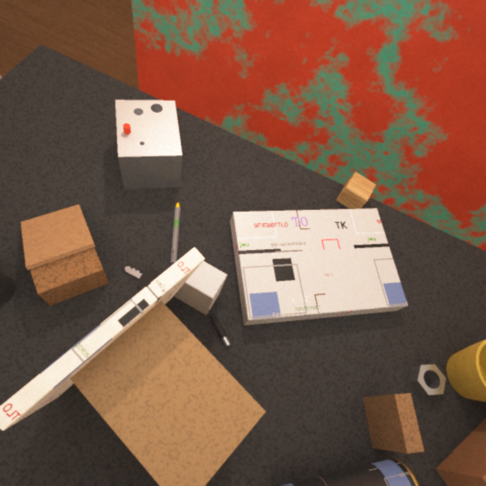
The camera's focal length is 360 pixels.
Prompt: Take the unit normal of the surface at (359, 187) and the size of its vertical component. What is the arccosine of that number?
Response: Approx. 0 degrees

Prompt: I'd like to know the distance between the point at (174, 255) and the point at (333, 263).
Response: Approx. 192mm

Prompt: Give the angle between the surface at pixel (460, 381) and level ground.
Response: Approx. 81 degrees

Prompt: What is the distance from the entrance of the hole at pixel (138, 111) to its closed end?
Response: Approx. 9mm

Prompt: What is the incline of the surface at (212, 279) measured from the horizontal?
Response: Approx. 0 degrees

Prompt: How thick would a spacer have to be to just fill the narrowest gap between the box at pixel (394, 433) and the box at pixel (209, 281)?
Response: Approx. 198mm

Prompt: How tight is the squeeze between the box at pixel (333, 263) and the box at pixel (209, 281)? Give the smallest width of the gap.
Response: Approx. 24mm

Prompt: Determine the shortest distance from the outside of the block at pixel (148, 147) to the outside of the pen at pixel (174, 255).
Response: Approx. 24mm

